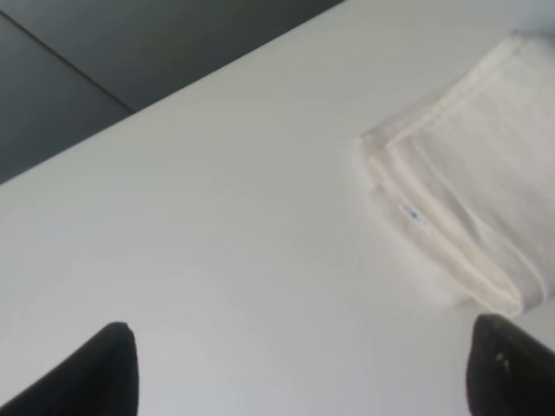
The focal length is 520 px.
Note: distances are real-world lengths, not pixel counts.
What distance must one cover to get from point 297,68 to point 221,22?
0.312 ft

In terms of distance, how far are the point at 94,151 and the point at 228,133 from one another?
12.8 cm

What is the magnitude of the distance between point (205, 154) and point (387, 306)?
20.6 centimetres

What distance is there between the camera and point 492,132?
1.362 ft

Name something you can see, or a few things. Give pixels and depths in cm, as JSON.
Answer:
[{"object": "towel", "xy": [477, 191], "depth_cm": 40.0}]

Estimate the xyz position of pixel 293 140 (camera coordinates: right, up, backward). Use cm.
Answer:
(1.0, 6.2, -46.3)

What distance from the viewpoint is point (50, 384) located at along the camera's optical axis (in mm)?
92

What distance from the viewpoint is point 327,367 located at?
1.413 feet

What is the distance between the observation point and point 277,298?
445 millimetres

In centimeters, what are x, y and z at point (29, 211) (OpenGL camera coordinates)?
(-23.3, -0.1, -48.9)

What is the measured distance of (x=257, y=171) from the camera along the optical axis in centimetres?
46.5

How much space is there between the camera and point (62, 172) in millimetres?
492

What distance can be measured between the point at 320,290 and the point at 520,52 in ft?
0.819

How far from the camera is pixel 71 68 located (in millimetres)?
535

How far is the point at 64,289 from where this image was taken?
47.3cm
